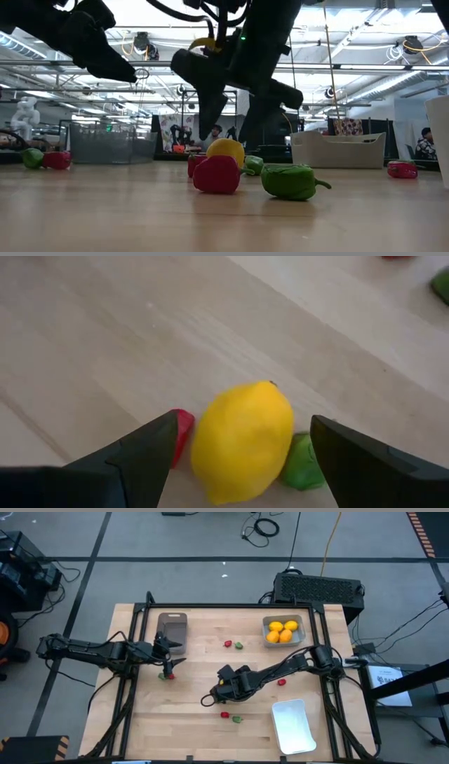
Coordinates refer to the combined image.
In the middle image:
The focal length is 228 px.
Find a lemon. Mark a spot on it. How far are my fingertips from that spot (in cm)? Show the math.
Where the fingertips would meet: at (247, 421), depth ≈ 10.9 cm
Lemon: at (242, 439), depth ≈ 11.1 cm
Forward = object depth − fingertip depth = 11.1 − 10.9 = 0.2 cm
Right of the fingertips ≈ -0.2 cm
Down from the fingertips ≈ 0.9 cm
Total distance = √(forward² + right² + down²) = √(0.2² + (-0.2)² + 0.9²) = 0.9 cm
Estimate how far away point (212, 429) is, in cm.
11.6
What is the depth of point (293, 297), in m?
0.176
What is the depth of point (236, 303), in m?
0.177
